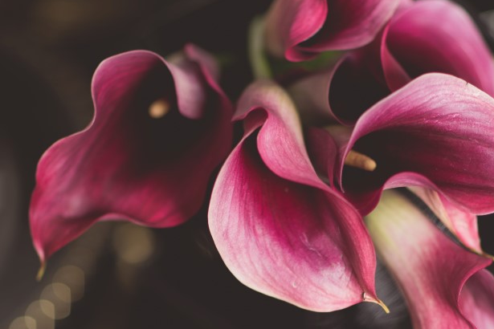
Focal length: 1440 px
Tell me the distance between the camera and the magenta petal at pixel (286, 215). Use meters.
0.441 m
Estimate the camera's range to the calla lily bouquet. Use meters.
0.455 m
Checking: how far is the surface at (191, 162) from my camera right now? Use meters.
0.475 m
